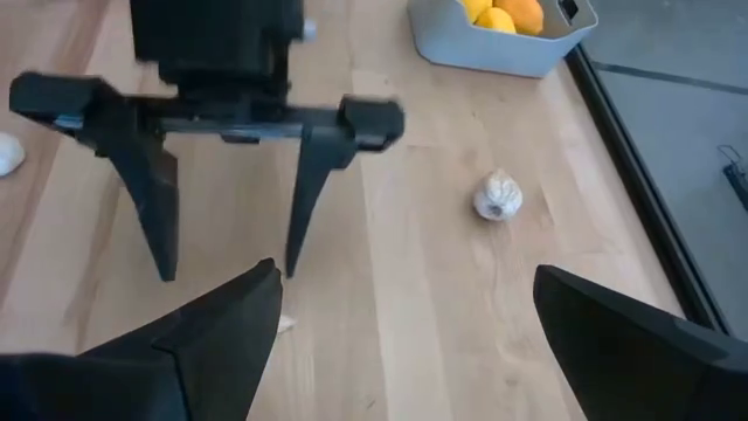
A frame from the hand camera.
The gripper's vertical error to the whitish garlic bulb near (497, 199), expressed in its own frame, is 4.7 cm down.
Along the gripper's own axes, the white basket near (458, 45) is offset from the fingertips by 7.9 cm to the right, 8.3 cm up and 35.9 cm forward.
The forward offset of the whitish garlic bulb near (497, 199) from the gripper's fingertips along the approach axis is 21.2 cm.
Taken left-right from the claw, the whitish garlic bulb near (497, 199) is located 9.2 cm to the right.
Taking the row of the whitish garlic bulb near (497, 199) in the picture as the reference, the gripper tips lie below it.
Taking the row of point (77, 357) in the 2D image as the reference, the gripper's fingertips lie above it.
